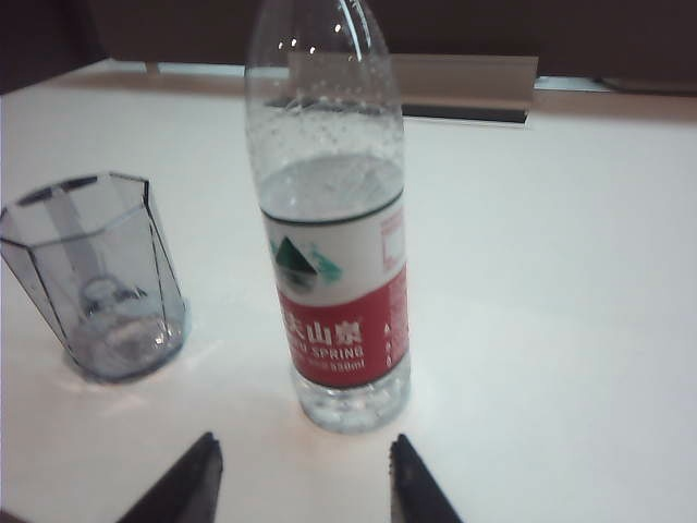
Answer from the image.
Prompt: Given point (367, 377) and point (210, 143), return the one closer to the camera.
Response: Point (367, 377)

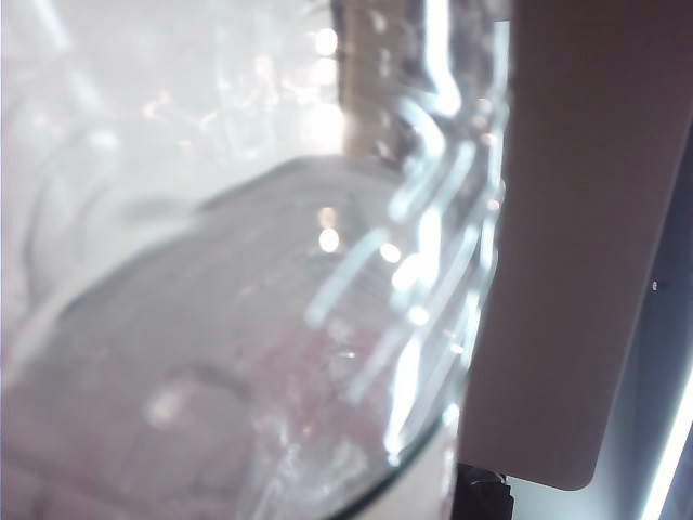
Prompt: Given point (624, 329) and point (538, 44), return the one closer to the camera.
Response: Point (538, 44)

